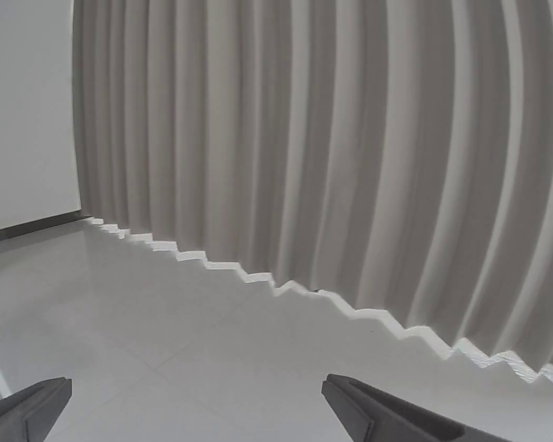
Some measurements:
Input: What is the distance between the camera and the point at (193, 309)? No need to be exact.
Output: Its depth is about 1.05 m.
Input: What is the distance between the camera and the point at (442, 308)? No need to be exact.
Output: Its depth is about 1.01 m.
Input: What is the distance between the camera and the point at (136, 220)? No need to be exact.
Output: Its depth is about 1.70 m.
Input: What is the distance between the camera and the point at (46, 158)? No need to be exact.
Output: Its depth is about 1.65 m.
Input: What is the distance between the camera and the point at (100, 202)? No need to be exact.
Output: Its depth is about 1.89 m.
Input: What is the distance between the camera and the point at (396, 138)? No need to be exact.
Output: Its depth is about 0.98 m.
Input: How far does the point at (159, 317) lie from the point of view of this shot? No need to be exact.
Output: Around 0.96 m.
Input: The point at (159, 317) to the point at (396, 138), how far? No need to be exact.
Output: The distance is about 1.10 m.
